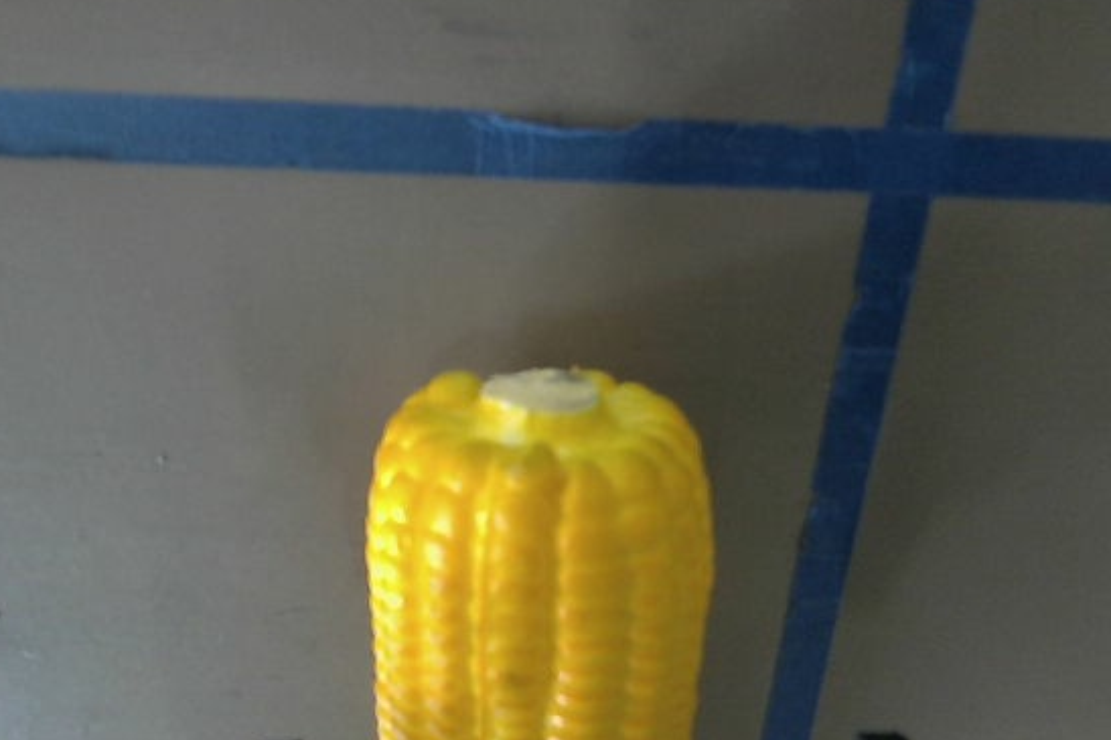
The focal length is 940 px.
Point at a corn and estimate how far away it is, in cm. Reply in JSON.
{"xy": [542, 495], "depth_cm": 11.6}
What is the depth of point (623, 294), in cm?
15.1
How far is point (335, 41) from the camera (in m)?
0.14
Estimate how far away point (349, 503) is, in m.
0.17
